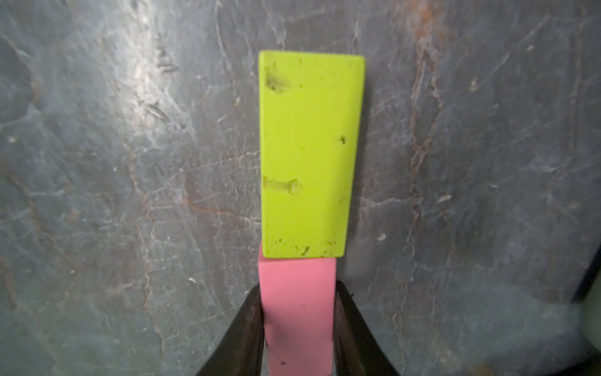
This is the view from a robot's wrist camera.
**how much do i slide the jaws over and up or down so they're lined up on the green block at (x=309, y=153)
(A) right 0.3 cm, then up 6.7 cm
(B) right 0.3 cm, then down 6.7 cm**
A

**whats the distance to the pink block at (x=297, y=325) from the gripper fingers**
1.1 cm

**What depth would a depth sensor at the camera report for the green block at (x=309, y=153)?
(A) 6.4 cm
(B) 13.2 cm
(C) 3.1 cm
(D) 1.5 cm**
A

